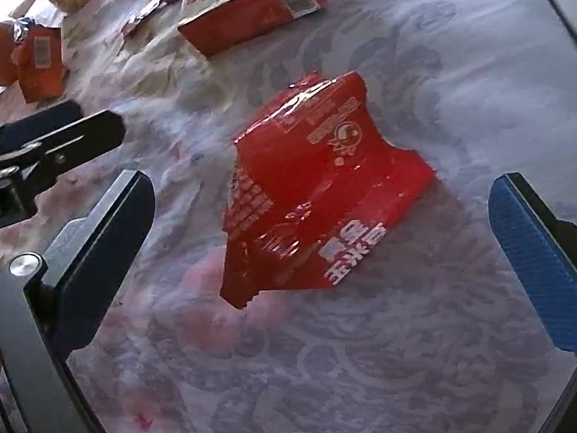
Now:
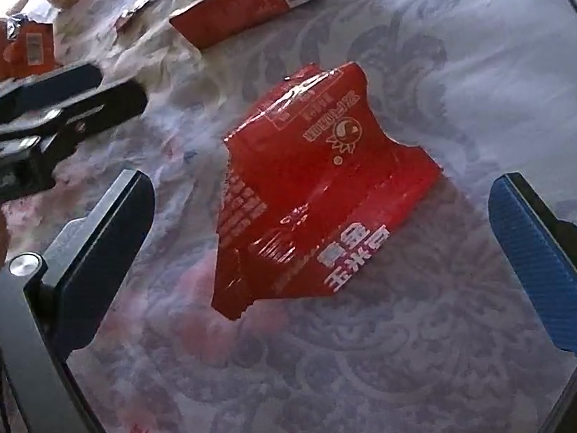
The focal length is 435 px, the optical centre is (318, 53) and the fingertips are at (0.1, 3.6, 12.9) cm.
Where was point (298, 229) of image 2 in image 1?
[301, 225]
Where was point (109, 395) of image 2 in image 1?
[114, 386]
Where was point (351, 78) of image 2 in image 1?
[352, 86]
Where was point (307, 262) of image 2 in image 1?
[309, 256]
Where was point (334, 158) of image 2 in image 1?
[335, 160]
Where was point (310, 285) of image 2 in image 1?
[311, 278]
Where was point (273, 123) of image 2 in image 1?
[279, 126]
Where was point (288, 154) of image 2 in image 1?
[292, 156]
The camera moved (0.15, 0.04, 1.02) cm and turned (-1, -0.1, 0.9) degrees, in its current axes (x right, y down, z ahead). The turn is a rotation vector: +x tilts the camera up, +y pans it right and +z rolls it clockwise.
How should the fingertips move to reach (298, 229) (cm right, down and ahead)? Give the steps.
Same point in image 1: (301, 225)
Lens distortion: too large to triangulate
Estimated depth ≈ 11.4 cm
Right of the camera ≈ -0.6 cm
Down from the camera ≈ 4.9 cm
From the fingertips = (right, down, depth) - fingertips = (-0.6, 4.9, 11.4) - (0.1, 3.6, 12.9) = (-0.7, 1.3, -1.5) cm
Between the fingers? yes
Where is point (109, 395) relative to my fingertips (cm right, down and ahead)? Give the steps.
Same point in image 1: (114, 386)
Lens distortion: too large to triangulate
Estimated depth ≈ 12.0 cm
Right of the camera ≈ -8.6 cm
Down from the camera ≈ 14.0 cm
From the fingertips = (right, down, depth) - fingertips = (-8.6, 14.0, 12.0) - (0.1, 3.6, 12.9) = (-8.7, 10.4, -0.9) cm
Between the fingers? no
